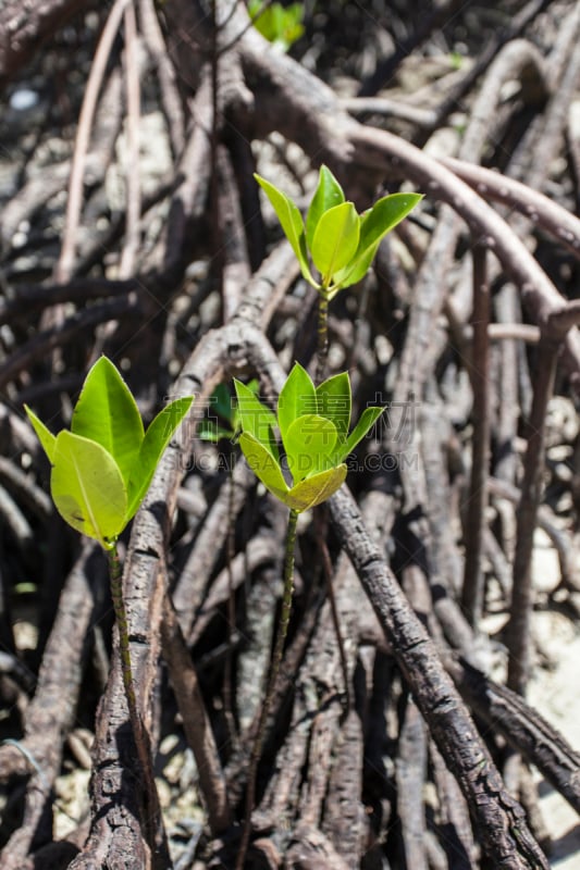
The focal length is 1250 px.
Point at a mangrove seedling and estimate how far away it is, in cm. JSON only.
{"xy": [304, 489], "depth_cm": 74.1}
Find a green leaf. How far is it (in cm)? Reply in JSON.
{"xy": [109, 415], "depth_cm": 70.4}
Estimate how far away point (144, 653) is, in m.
0.840
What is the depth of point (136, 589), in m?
0.872
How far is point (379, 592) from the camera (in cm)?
93.9
